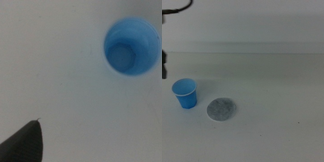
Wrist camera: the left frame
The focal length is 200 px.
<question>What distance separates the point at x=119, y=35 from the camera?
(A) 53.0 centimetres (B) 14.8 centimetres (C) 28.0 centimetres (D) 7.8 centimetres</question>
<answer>C</answer>
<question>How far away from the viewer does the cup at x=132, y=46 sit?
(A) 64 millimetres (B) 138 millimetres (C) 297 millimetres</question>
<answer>C</answer>
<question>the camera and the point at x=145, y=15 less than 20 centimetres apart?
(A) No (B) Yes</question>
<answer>A</answer>
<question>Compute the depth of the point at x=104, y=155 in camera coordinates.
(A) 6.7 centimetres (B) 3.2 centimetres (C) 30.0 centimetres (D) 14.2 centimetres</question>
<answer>C</answer>
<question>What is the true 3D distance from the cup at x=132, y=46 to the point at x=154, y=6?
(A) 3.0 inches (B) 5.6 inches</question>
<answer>A</answer>
